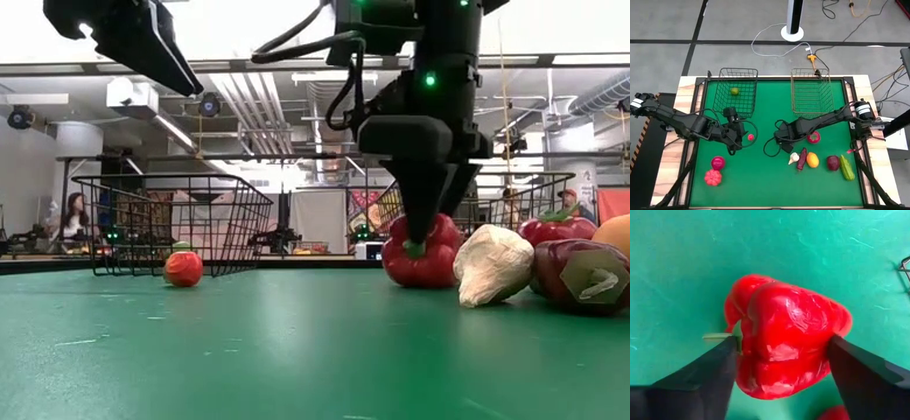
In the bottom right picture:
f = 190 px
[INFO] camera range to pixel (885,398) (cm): 6.2
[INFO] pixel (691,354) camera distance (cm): 14.7
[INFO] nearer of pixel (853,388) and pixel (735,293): pixel (853,388)
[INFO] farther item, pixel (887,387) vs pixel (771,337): pixel (771,337)
